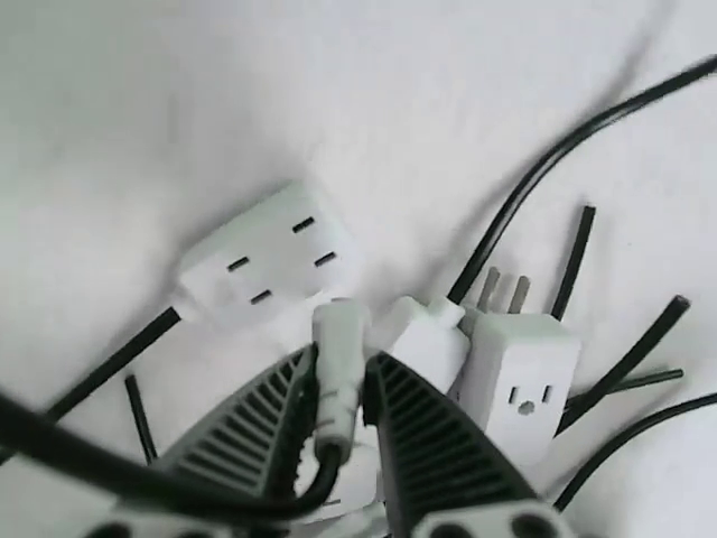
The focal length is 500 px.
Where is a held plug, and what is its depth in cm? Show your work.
Pixel: (338, 363)
Edges: (341, 299), (341, 465)
Size in the image = 465 - 299 = 166 px
Actual size ~ 4.1 cm
Distance = focal length * actual size / size in the image = 500 * 4.1 / 166 = 12.3 cm
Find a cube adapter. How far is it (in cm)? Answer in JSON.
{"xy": [518, 376], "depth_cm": 16.2}
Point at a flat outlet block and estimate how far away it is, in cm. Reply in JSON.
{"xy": [263, 261], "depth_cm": 15.8}
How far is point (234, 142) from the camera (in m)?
0.161
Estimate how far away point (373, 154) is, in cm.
16.9
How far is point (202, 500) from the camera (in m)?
0.077
